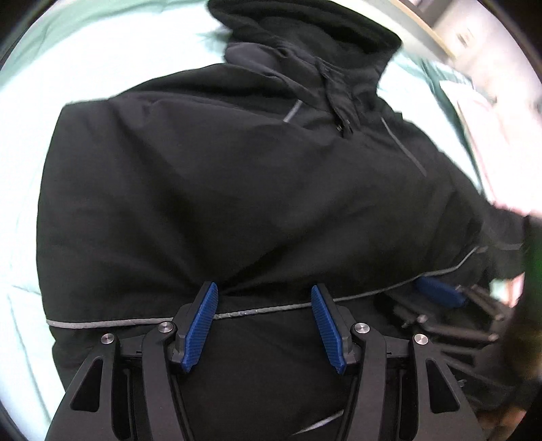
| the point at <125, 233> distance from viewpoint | 8.4 cm. |
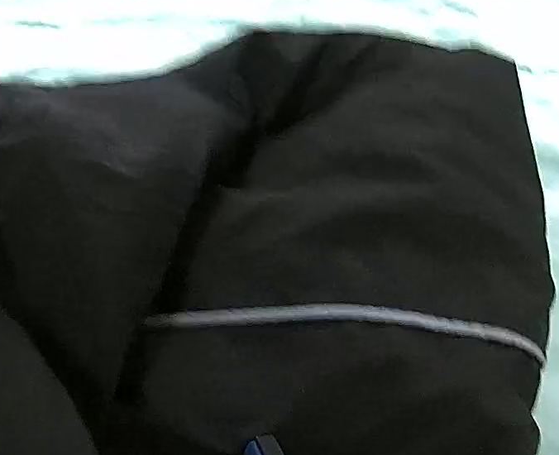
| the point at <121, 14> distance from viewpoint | 43.2 cm. |
